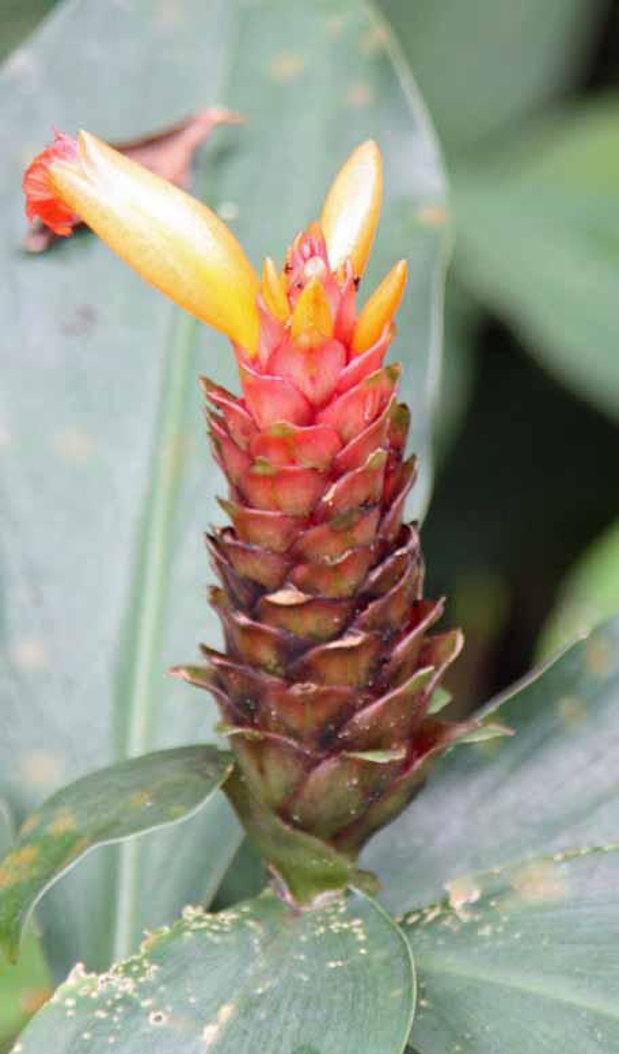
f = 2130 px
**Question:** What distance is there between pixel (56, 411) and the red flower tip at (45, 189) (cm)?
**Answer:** Pixel (56, 411) and the red flower tip at (45, 189) are 10.8 cm apart.

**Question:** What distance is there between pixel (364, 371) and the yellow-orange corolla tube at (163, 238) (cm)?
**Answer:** Pixel (364, 371) and the yellow-orange corolla tube at (163, 238) are 3.7 cm apart.

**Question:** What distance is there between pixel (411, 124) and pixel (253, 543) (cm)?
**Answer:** Pixel (411, 124) and pixel (253, 543) are 16.0 cm apart.

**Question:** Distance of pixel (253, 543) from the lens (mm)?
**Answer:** Along the camera's viewing axis, pixel (253, 543) is 329 mm out.

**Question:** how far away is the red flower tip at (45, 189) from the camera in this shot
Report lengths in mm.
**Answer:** The z-distance from the camera to the red flower tip at (45, 189) is 334 mm.

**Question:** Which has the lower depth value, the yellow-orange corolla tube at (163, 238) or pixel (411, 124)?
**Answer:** Depth-wise, of the yellow-orange corolla tube at (163, 238) and pixel (411, 124), the nearer is the yellow-orange corolla tube at (163, 238).

